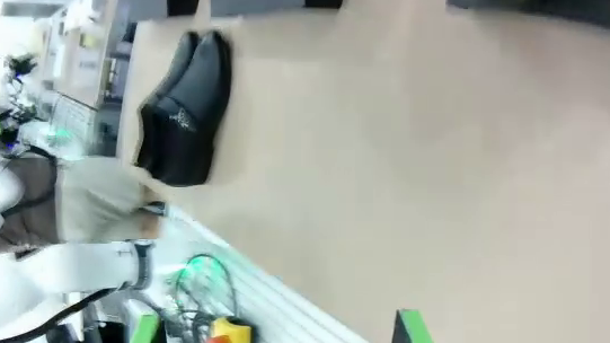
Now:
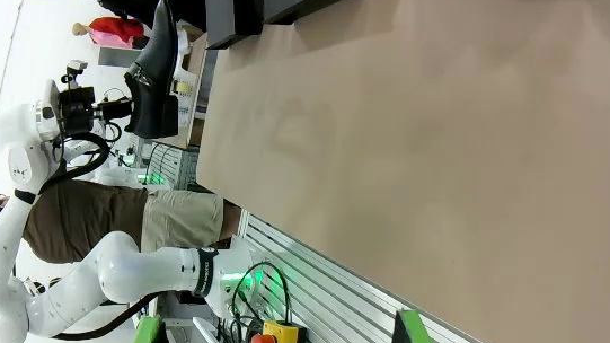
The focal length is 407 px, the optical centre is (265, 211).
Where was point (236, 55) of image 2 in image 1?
[164, 31]
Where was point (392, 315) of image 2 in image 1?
[350, 325]
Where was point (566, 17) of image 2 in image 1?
[585, 124]
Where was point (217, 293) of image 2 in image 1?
[156, 286]
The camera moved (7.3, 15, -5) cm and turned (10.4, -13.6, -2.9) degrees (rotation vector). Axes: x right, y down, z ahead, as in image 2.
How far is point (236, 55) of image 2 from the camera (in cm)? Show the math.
In image 1: (164, 31)
Lens distortion: too large to triangulate
Depth ≈ 99.8 cm
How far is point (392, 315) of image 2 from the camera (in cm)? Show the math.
In image 1: (350, 325)
Lens distortion: too large to triangulate
Depth ≈ 61.3 cm
